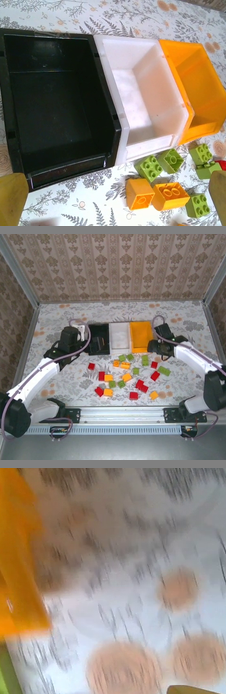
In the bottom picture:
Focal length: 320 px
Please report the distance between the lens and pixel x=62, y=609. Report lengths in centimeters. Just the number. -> 17.7
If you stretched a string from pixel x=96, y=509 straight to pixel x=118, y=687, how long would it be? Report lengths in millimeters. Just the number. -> 99
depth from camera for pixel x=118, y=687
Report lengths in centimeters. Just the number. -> 17.8
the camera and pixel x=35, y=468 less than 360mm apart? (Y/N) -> Y
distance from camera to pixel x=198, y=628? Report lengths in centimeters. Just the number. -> 17.9
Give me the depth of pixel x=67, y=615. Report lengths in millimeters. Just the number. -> 177
